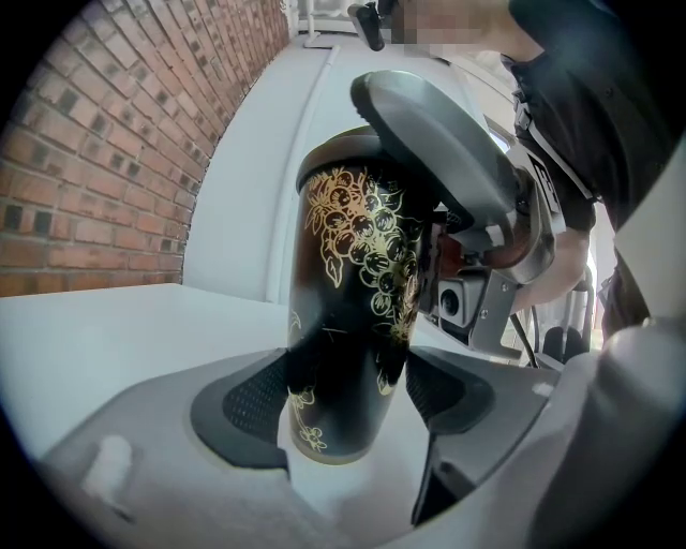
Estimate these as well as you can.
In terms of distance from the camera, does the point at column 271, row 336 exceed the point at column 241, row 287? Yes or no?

No

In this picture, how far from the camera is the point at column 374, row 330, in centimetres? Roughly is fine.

Around 8 cm

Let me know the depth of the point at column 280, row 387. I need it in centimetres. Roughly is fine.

Around 9 cm

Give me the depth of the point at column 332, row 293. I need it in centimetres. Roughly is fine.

Around 8 cm

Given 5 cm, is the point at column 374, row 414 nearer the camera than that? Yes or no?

No

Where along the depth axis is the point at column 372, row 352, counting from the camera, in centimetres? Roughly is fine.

Around 8 cm

